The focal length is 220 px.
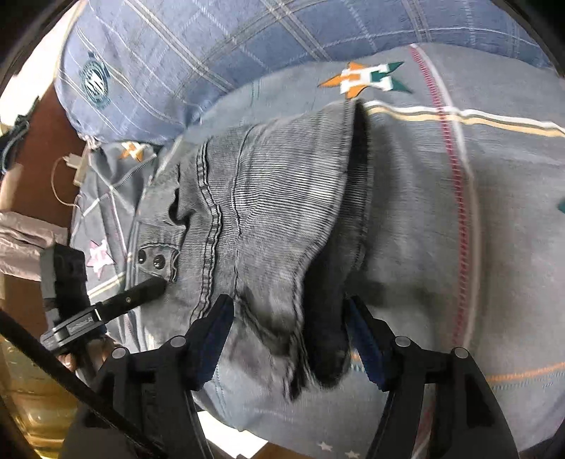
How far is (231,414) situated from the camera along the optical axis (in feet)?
0.610

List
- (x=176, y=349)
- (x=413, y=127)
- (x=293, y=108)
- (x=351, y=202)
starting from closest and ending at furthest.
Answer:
(x=176, y=349) → (x=351, y=202) → (x=413, y=127) → (x=293, y=108)

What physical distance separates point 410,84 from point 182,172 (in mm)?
223

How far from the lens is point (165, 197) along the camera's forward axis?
0.161m

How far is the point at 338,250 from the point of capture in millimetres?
109

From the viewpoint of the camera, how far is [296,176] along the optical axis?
0.354ft

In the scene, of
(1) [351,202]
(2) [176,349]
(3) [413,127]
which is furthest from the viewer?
(3) [413,127]

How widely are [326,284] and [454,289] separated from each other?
0.288 feet

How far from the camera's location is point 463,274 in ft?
0.344

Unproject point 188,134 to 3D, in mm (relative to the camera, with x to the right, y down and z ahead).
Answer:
(-194, -212, 362)

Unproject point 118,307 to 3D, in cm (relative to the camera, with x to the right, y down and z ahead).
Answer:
(-15.3, 5.9, 14.7)

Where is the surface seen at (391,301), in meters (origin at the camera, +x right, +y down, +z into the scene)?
(0.069, 0.039, 0.128)

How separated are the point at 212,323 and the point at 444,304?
0.136 meters

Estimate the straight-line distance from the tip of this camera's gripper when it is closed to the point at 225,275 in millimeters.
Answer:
43

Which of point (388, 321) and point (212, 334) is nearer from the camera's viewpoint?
point (212, 334)

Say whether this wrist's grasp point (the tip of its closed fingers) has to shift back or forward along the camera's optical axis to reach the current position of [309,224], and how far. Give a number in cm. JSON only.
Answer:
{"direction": "back", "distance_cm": 2.8}

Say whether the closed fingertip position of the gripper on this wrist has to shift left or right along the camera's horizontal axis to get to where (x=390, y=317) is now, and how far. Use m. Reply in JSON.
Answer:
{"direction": "right", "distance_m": 0.067}

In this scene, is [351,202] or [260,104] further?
[260,104]

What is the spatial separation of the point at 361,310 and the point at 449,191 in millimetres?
104

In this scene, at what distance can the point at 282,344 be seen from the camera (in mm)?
105

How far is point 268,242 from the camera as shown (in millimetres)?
113

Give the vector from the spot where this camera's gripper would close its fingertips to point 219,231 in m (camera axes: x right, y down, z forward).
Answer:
(-0.045, -0.044, 0.008)

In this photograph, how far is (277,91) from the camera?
23.8 cm

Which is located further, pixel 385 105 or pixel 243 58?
pixel 243 58

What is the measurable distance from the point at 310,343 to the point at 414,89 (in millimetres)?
225

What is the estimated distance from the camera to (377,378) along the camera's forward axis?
2.56 inches

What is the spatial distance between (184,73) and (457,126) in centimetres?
39.0
